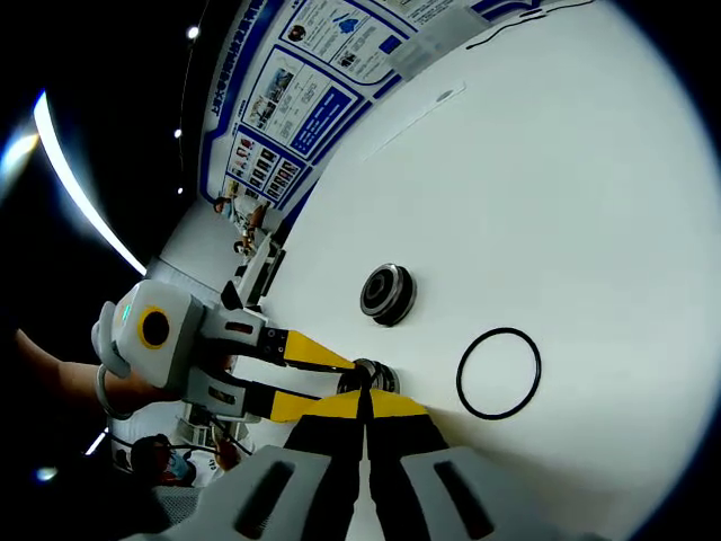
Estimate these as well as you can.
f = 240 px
What distance is there between the point at (563, 352) and the point at (498, 115) (inches)? 9.0 inches
Guess how far the point at (340, 401) is from the lens. Report lengths in inches. 3.7 inches
What's the z-distance of the point at (534, 404) from the camera (inches)? 2.7 inches
How far from the camera would you say the point at (563, 352) is (inches)? 2.7 inches
Depth of the point at (354, 89) from the viewer (inches)? 65.5 inches
The point at (562, 227) or the point at (498, 115), which one's closer? the point at (562, 227)
For the log: distance between the point at (534, 404) and the point at (507, 160) (inches)? 6.5 inches
